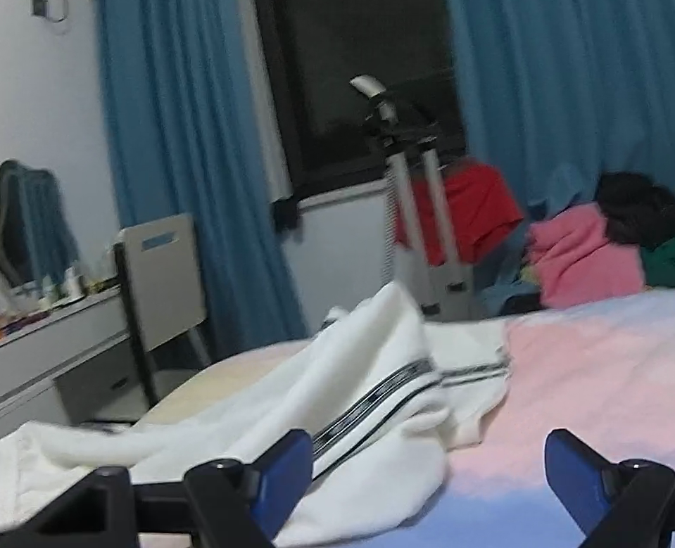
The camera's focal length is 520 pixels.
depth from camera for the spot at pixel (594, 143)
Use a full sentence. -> The spot at pixel (594, 143) lies at roughly 1.5 m from the camera.
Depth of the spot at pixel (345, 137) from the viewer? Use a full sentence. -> From the viewpoint of this photo, the spot at pixel (345, 137) is 2.0 m away.
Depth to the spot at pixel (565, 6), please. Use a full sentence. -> The depth at the spot at pixel (565, 6) is 1.4 m.
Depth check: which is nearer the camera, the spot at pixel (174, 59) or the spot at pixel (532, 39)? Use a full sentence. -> Checking the spot at pixel (174, 59) against the spot at pixel (532, 39), the one with less depth is the spot at pixel (532, 39).
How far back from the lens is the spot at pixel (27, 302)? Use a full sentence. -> The image puts the spot at pixel (27, 302) at a depth of 1.7 m.
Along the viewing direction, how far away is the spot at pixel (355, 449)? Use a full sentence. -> The range from the camera to the spot at pixel (355, 449) is 0.4 m.
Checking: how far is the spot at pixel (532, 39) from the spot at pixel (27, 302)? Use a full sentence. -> Taking depth into account, the spot at pixel (532, 39) and the spot at pixel (27, 302) are 1.9 m apart.
